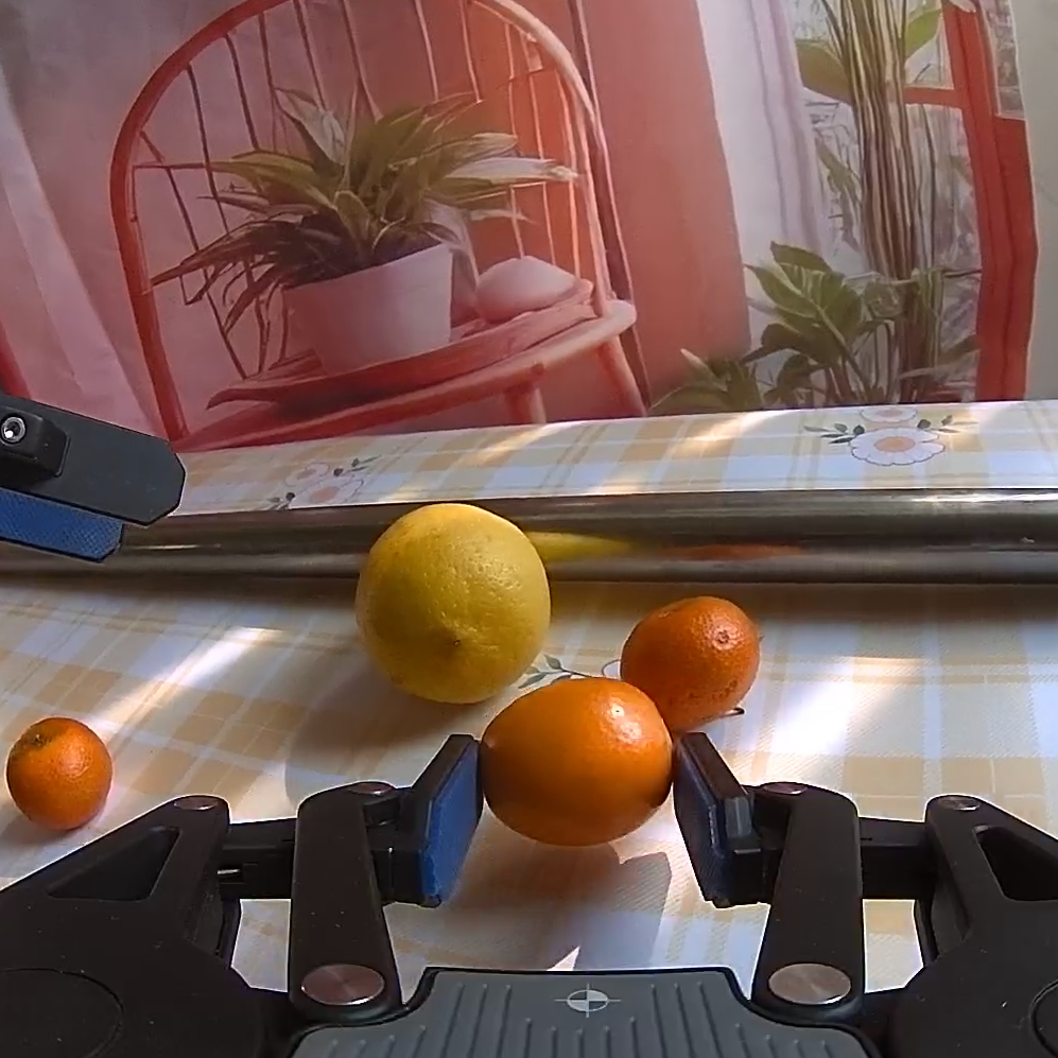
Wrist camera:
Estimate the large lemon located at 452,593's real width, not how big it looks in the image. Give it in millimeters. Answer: 54 millimeters.
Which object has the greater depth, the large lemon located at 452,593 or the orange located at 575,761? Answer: The large lemon.
